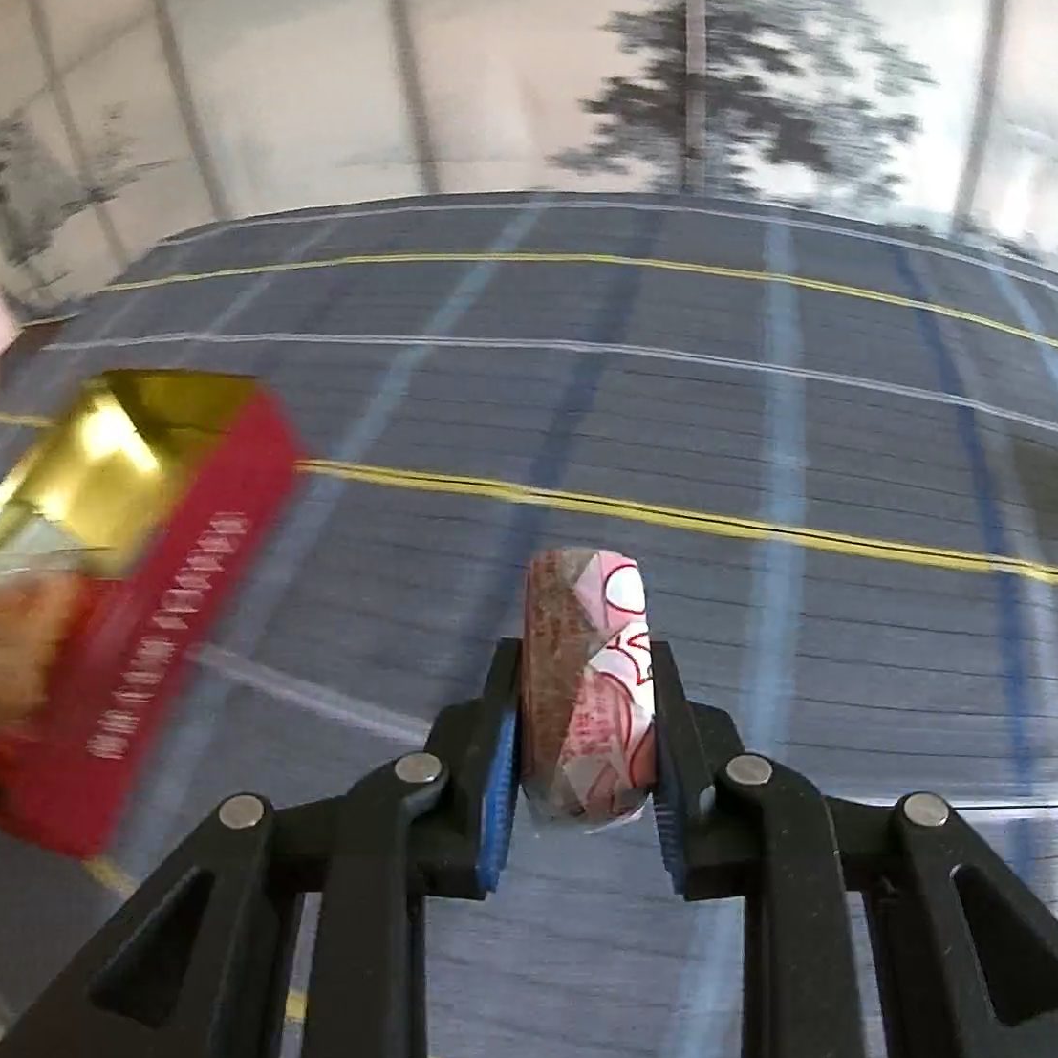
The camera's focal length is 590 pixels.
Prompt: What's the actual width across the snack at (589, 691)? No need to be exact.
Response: 2 cm

